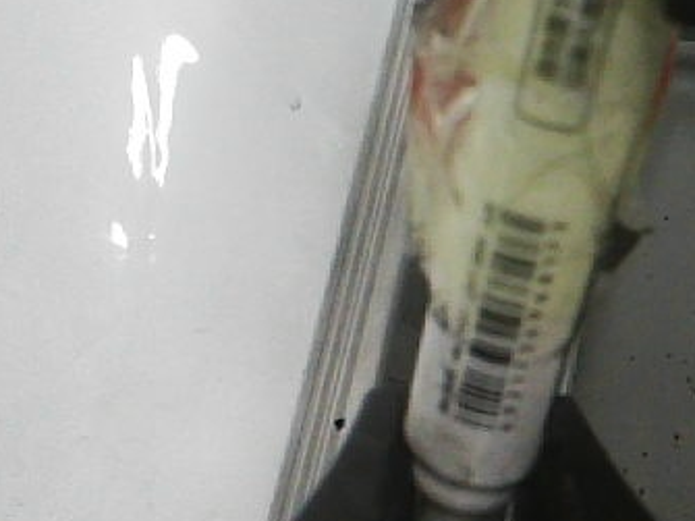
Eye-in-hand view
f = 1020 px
What's the z-distance of the spot at pixel (220, 495) from the camera?
Answer: Roughly 23.6 cm.
depth of the spot at pixel (488, 148)
Answer: It's about 7.9 cm away.
How far is the spot at pixel (488, 148) to the spot at pixel (220, 495)?
Answer: Straight line: 17.2 cm.
Quick one: depth of the spot at pixel (50, 192)?
Answer: About 22.9 cm from the camera.
Depth reading at the spot at pixel (204, 432)?
Answer: It's roughly 23.6 cm from the lens.
How far is the spot at pixel (102, 152) located from the spot at pixel (75, 227)?
Answer: Somewhere around 1.7 cm.
Compute the norm of the vector from the spot at pixel (254, 13) to the spot at pixel (50, 192).
Answer: They're about 6.4 cm apart.
